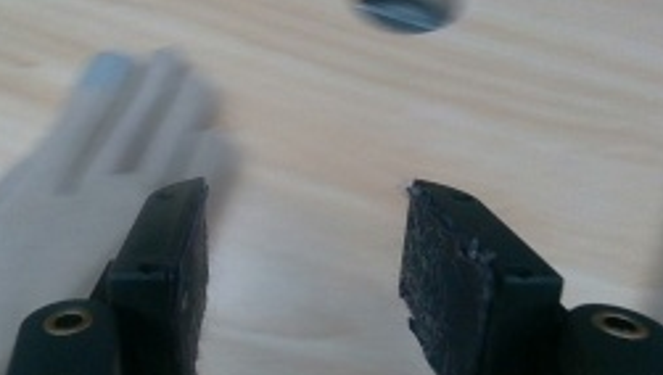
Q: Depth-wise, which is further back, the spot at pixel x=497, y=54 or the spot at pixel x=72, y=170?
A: The spot at pixel x=497, y=54.
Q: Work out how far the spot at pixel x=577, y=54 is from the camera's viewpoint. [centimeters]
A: About 27 cm.
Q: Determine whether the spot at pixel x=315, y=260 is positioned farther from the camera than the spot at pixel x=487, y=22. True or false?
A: False.
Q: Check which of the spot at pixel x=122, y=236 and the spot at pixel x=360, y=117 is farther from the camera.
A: The spot at pixel x=360, y=117.
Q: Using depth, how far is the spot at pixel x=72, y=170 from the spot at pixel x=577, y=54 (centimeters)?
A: About 22 cm.
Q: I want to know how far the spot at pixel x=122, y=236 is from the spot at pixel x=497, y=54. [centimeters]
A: About 18 cm.
